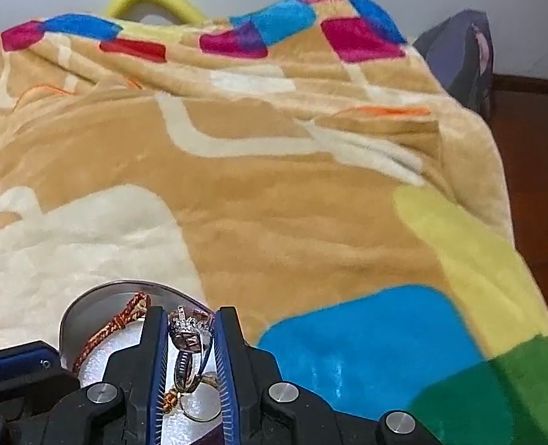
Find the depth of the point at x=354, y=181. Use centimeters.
25.0 centimeters or so.
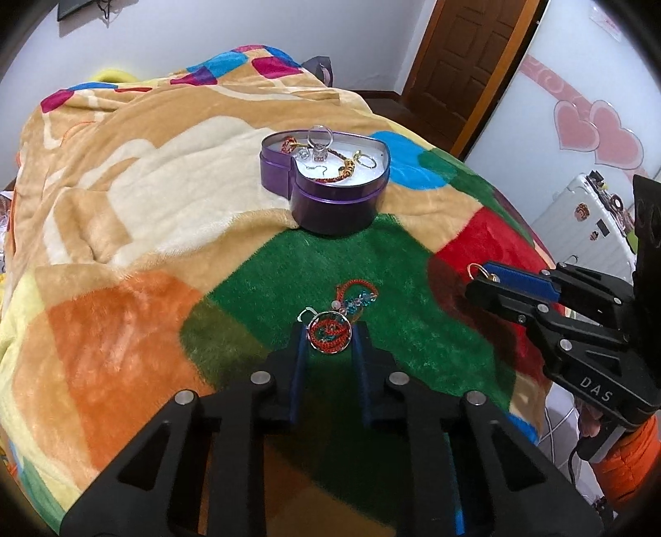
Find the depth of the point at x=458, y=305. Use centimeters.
14.4 centimeters or so.
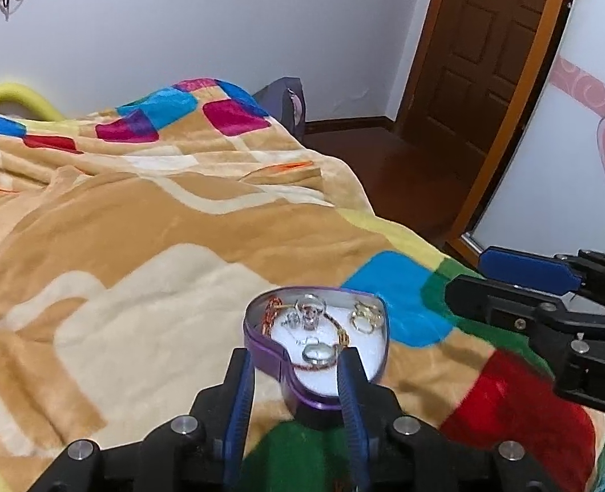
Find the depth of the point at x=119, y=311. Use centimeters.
23.7 centimeters or so.
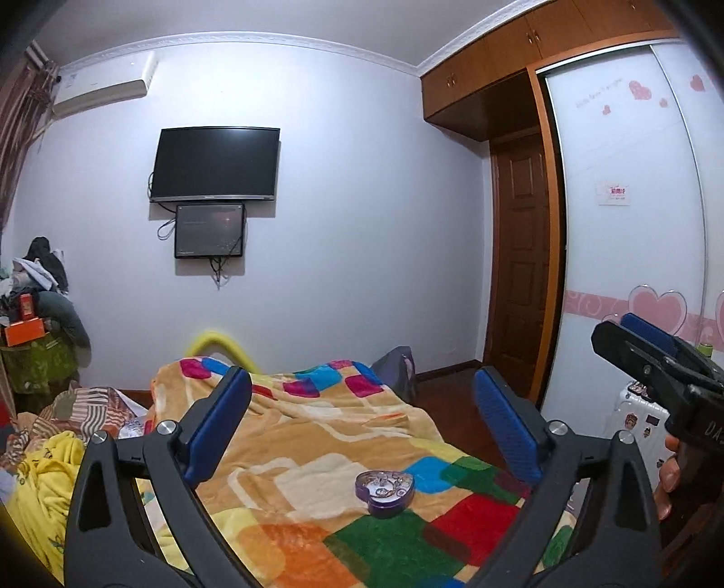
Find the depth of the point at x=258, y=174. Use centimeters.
133.1 centimeters or so.
